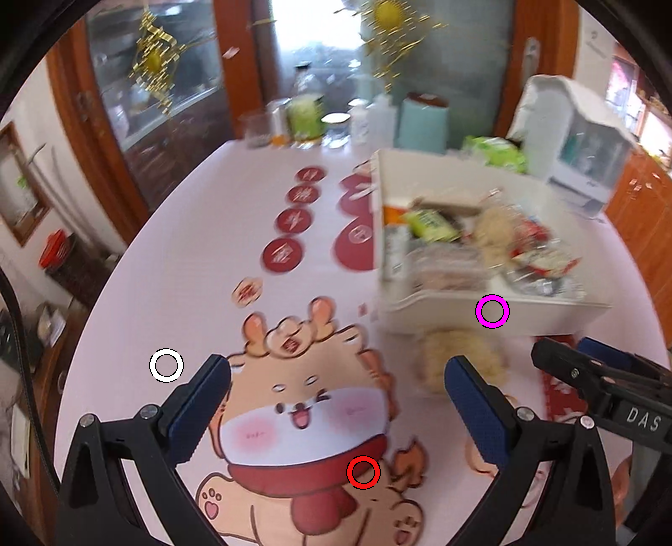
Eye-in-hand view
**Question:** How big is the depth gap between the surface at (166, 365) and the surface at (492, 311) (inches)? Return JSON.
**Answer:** {"estimate_in": 1.7}

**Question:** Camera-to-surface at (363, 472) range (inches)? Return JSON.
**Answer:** {"estimate_in": 7.0}

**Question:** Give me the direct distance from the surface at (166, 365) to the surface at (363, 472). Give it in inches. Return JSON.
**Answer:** {"estimate_in": 9.2}

